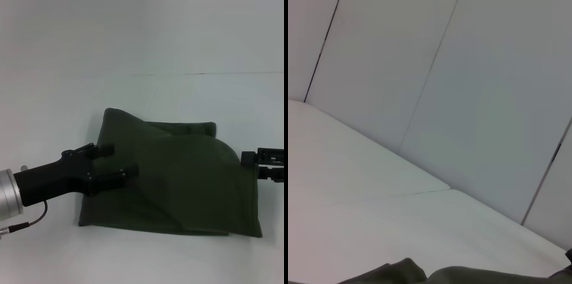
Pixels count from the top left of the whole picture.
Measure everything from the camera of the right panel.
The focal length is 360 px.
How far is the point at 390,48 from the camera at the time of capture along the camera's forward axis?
104.7 centimetres

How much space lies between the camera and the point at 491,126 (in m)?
0.890

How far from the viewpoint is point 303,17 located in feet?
3.481

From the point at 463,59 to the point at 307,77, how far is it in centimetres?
52.5

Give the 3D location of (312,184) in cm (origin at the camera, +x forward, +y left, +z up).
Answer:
(58.5, 18.9, -6.8)

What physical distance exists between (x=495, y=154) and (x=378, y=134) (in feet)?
1.193

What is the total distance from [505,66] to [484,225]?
393 millimetres

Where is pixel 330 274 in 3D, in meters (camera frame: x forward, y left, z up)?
(0.378, 0.103, -0.138)

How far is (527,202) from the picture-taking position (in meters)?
0.837

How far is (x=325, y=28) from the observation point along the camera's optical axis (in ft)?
3.727

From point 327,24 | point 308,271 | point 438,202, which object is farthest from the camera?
point 327,24

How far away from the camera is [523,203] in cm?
84.2

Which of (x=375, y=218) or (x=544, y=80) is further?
(x=544, y=80)

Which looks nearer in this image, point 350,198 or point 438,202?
point 350,198

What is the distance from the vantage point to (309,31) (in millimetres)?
1095

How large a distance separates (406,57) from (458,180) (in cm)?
37.9

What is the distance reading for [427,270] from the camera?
0.462 m
